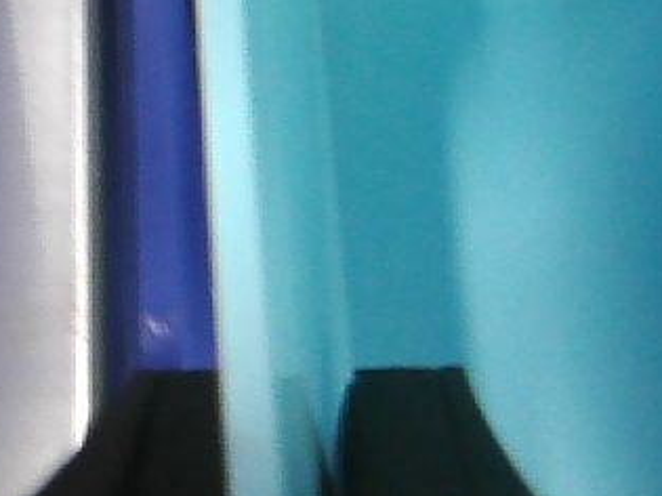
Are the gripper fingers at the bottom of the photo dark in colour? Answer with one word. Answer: Yes
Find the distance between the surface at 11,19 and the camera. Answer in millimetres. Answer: 225 mm.
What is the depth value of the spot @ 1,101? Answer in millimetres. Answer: 221 mm.
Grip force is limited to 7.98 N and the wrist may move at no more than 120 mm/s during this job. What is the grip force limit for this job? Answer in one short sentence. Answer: The grip force limit is 7.98 N.
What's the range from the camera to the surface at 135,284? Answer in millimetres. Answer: 237 mm.
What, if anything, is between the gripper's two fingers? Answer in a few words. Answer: the edge of a turquoise object
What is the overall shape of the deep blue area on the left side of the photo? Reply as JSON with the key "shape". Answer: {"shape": "long narrow vertical strip"}
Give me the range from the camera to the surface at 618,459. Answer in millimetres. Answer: 209 mm.
